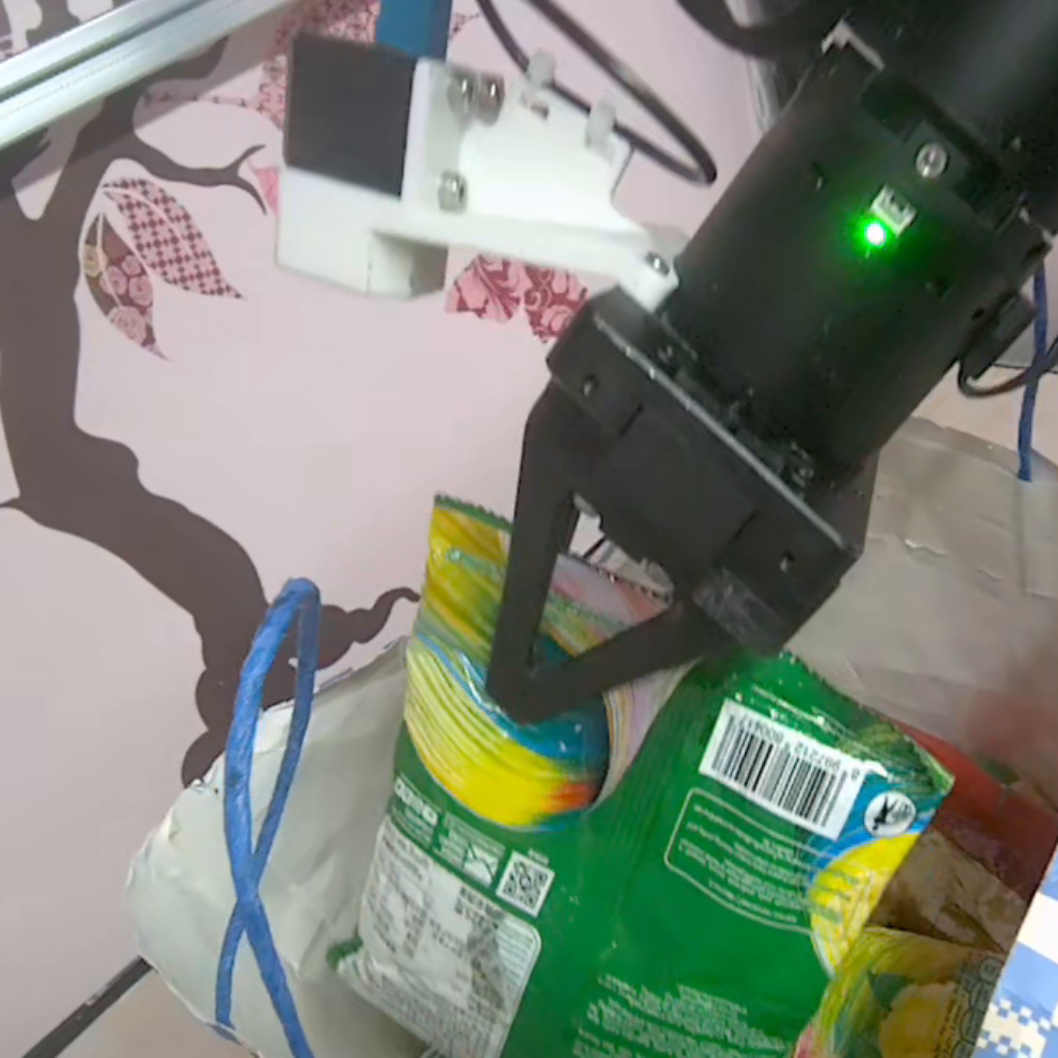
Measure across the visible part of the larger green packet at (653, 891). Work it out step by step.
True span ≈ 12.3 cm
Edges: (397, 756), (827, 984)
Span in the image = √((827 − 397)² + (984 − 756)²) = 487 px
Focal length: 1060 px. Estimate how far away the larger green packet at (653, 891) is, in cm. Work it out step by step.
Distance = focal length × true span ÷ span in the image = 1060 × 12.3 ÷ 487 = 26.8 cm
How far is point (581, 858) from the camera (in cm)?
27.2
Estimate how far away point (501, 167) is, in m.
0.213
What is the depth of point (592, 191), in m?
0.213
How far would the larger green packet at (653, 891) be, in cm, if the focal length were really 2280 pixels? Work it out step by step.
Distance = focal length × true span ÷ span in the image = 2280 × 12.3 ÷ 487 = 57.6 cm
